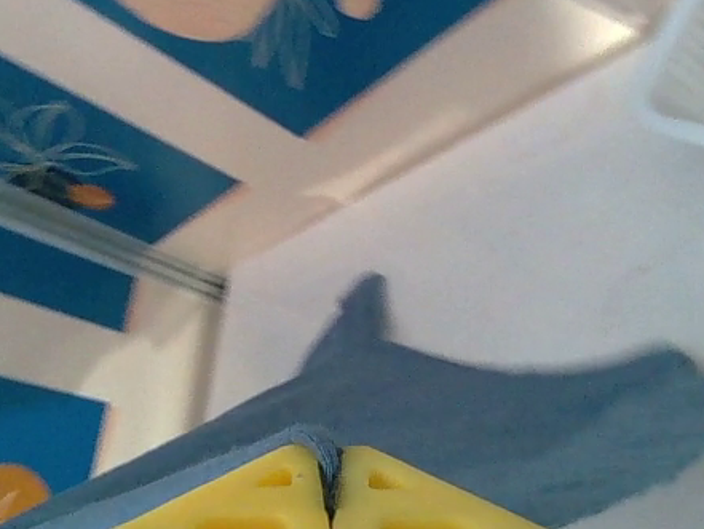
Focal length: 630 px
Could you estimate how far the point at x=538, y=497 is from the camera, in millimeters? Approximately 484 mm.
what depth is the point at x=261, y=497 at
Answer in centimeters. Around 7.4 cm.
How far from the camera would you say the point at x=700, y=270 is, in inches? 18.9 in or so.
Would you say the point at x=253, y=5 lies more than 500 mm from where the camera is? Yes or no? yes
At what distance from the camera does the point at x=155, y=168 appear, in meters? Close to 0.818 m.
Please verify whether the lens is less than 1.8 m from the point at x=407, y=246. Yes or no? yes
